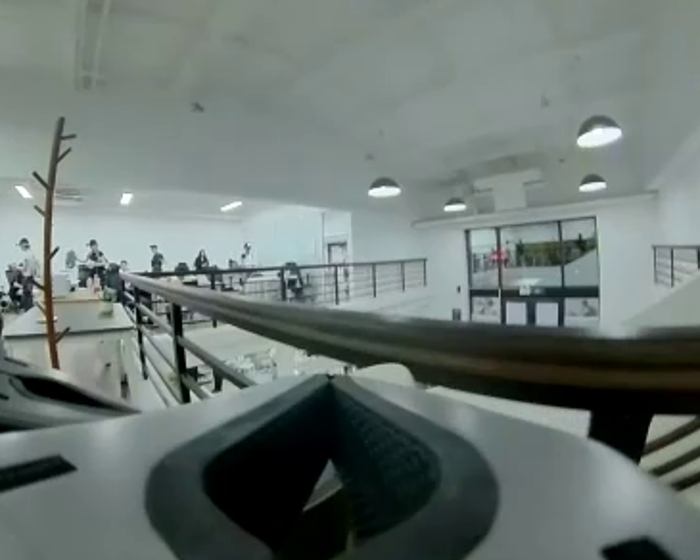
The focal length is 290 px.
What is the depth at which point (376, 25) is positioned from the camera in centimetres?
233.4

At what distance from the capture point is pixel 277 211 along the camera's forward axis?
543.1 centimetres

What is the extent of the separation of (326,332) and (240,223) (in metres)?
5.362

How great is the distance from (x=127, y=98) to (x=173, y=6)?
1525mm

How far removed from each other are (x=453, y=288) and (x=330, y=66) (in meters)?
5.378

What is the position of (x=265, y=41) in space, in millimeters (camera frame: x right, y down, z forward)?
(-901, -2555, 2412)

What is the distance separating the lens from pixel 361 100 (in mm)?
3584

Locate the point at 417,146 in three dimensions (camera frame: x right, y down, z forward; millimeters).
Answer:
(1228, -2359, 4769)

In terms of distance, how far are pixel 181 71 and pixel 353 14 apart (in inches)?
84.48

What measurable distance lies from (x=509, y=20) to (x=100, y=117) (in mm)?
5173

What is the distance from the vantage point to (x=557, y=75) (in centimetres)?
266.6

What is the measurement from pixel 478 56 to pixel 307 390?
13.058 ft

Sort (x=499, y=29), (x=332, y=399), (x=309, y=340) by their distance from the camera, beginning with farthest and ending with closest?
(x=499, y=29) > (x=309, y=340) > (x=332, y=399)

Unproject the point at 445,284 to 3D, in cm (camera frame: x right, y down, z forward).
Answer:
(223.5, 13.8, 664.1)

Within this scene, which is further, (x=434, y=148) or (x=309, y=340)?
(x=434, y=148)

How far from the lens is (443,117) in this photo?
3.919 metres

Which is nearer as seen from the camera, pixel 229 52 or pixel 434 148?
pixel 229 52

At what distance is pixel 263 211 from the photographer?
5.348m

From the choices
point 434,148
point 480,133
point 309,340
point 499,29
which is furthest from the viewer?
point 434,148

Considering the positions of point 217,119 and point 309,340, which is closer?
point 309,340

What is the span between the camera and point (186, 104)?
3056 millimetres

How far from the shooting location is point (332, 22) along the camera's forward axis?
2.259 metres

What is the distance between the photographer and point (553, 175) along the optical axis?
4.668 metres
